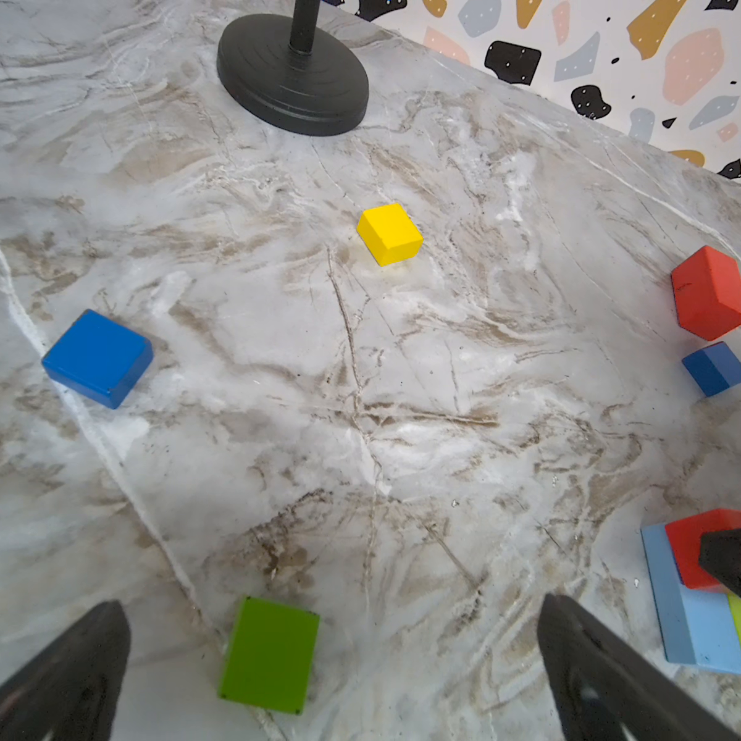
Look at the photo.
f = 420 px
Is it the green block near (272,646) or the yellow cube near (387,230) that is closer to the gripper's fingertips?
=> the green block
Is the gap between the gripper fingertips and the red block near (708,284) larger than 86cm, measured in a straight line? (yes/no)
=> no
